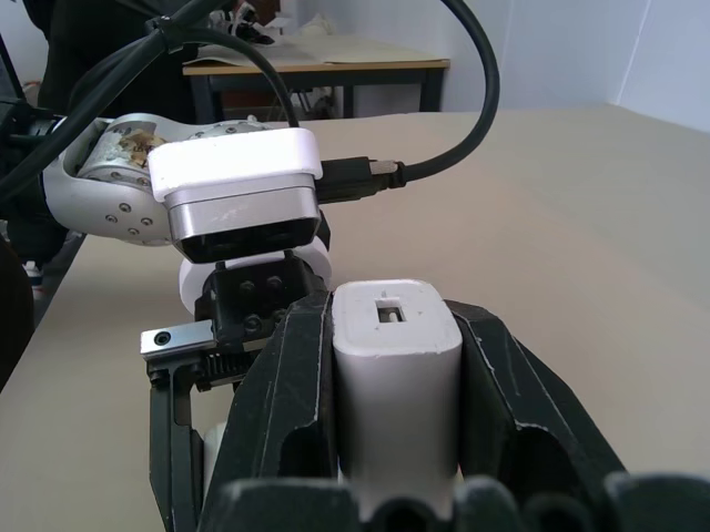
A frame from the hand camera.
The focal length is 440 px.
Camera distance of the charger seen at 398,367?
Looking through the camera, the charger seen at 398,367 is about 2.7 inches away.
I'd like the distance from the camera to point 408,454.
The range from the camera to point 408,454 is 3.0 inches.
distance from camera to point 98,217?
Point 98,217 lies at roughly 8.7 inches from the camera.
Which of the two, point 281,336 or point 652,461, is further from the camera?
In terms of distance to the camera, between point 281,336 and point 652,461 the larger belongs to point 652,461.
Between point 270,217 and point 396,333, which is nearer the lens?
Of the two, point 396,333 and point 270,217, the one nearest the camera is point 396,333.
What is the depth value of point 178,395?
The camera sees point 178,395 at a depth of 6.1 inches.
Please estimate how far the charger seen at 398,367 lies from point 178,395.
Straight-line distance, the charger seen at 398,367 to point 178,395: 4.5 inches.
